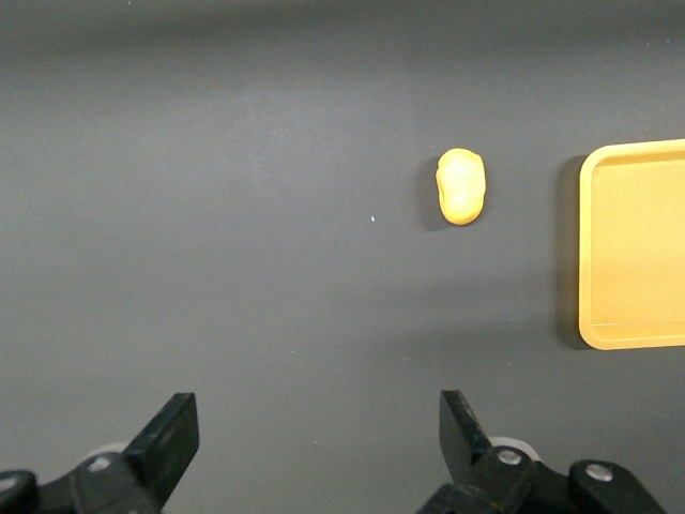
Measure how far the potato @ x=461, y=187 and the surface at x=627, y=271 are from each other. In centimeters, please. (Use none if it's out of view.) 26.2
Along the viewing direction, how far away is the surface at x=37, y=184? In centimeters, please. 57.1
